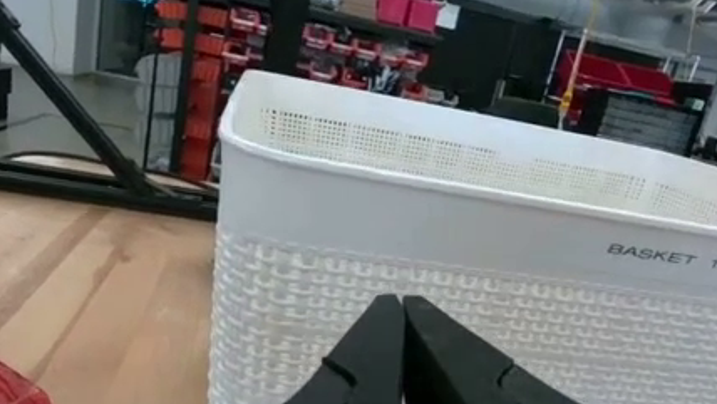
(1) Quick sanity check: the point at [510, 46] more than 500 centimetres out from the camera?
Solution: no
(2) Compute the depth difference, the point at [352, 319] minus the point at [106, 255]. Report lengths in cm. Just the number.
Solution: -39.6
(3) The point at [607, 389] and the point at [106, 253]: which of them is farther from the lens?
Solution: point at [106, 253]
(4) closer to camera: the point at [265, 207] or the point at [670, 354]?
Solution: point at [265, 207]
